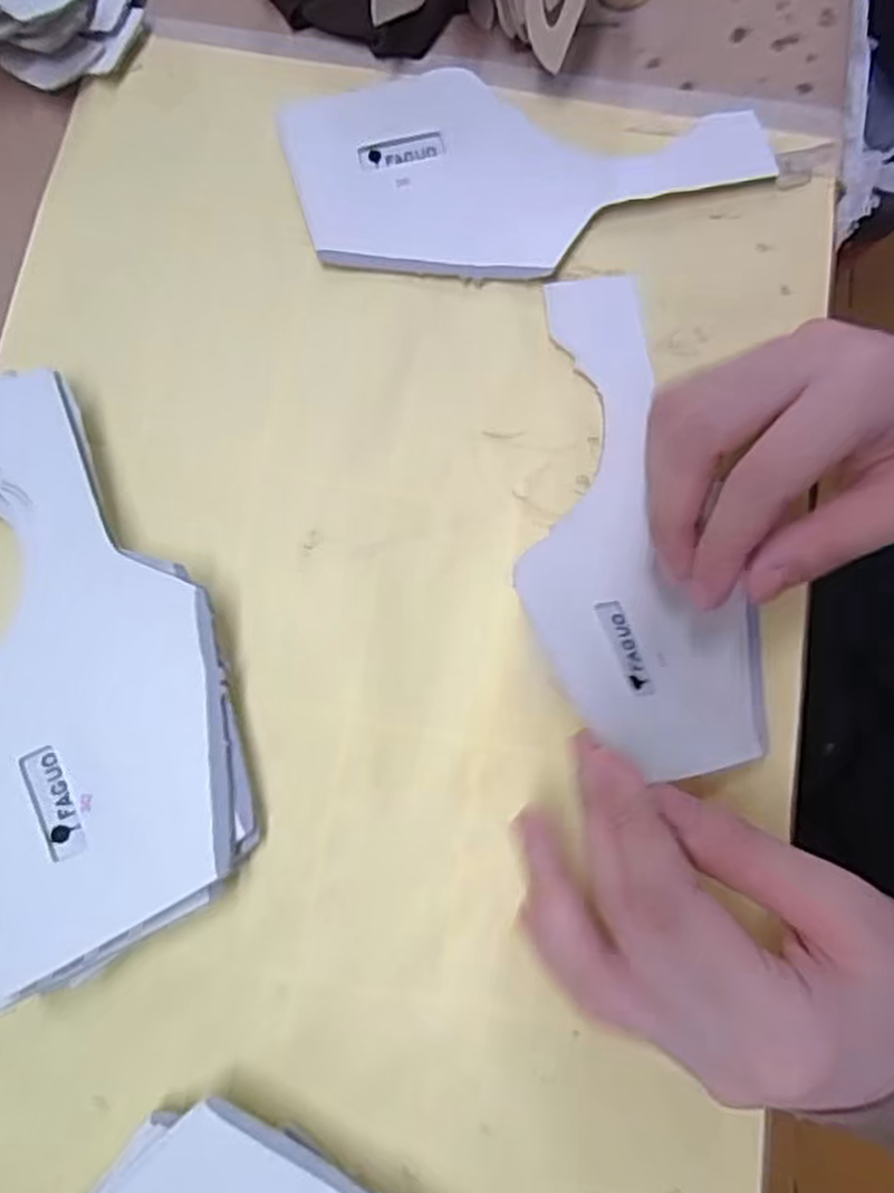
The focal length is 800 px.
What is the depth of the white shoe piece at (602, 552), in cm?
28.8
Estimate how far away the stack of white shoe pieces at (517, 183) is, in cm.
32.2
